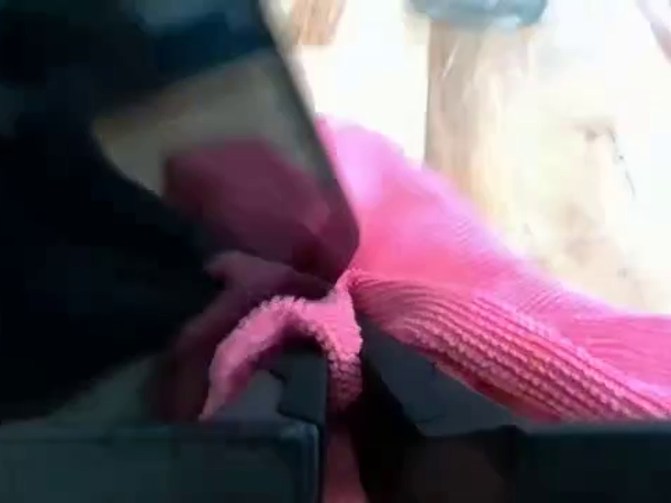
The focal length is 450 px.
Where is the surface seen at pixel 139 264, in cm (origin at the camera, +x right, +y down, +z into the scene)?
(-6.2, 0.4, 13.8)

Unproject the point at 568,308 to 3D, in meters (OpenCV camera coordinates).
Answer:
(0.059, 0.015, 0.121)

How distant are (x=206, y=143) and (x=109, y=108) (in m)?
0.04

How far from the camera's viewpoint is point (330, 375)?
0.08 metres

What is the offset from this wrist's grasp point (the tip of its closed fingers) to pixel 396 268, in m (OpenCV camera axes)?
(0.016, -0.015, 0.017)

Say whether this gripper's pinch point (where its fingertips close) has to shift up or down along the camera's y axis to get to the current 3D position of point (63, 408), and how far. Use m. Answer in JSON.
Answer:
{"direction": "down", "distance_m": 0.023}

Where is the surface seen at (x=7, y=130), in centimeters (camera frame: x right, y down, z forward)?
(-11.9, -4.4, 15.4)

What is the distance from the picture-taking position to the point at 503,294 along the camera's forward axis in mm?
120

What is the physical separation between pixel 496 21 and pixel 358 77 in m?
0.09

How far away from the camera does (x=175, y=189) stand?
14.8 cm

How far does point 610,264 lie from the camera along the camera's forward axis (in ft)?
0.51

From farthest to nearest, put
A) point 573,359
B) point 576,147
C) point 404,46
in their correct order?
point 404,46, point 576,147, point 573,359

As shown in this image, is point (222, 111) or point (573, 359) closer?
point (573, 359)

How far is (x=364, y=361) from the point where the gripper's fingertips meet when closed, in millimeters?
30

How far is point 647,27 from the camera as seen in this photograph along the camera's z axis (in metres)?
0.25

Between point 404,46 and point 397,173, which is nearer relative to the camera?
point 397,173

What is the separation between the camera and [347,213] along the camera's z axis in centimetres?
14.1

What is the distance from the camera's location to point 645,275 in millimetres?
153

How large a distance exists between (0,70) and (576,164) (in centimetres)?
22.5

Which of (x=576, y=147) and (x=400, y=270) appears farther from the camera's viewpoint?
(x=576, y=147)

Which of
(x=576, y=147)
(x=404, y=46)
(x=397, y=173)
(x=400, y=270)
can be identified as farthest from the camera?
(x=404, y=46)

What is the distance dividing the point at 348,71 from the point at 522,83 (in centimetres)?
8.0

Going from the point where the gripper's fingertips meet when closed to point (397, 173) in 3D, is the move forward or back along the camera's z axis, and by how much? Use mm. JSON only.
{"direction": "forward", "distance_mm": 39}

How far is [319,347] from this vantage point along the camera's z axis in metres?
0.08

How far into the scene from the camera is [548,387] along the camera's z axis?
0.305 ft

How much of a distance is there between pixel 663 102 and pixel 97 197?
236 millimetres

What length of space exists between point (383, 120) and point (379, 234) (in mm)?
80
